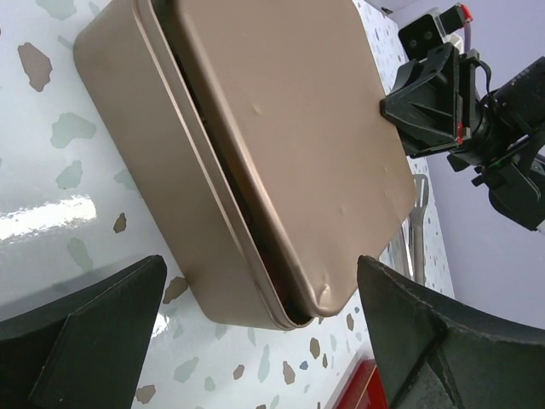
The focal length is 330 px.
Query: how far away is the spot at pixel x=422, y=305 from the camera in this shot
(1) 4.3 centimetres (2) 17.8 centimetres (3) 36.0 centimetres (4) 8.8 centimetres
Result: 4
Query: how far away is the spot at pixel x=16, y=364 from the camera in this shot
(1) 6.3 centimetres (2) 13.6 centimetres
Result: 1
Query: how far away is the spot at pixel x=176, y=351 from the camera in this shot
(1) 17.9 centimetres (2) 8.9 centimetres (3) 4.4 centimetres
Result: 1
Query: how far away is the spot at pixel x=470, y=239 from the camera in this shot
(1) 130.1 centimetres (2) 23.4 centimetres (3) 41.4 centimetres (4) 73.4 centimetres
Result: 4
